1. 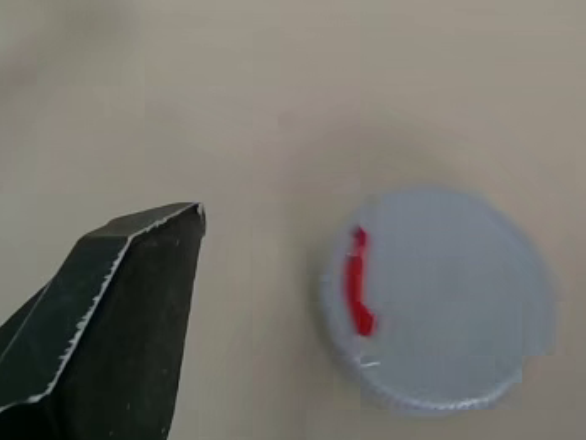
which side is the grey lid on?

right

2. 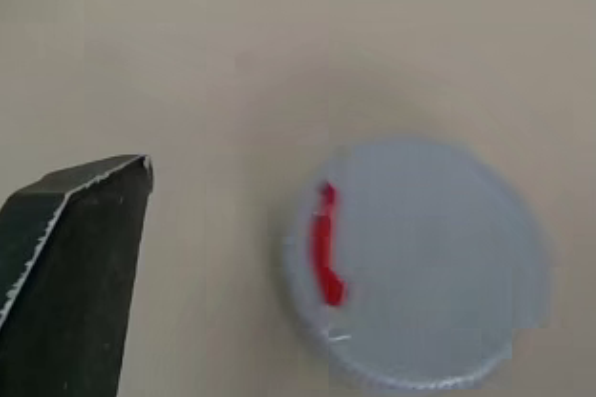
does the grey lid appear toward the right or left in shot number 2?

right

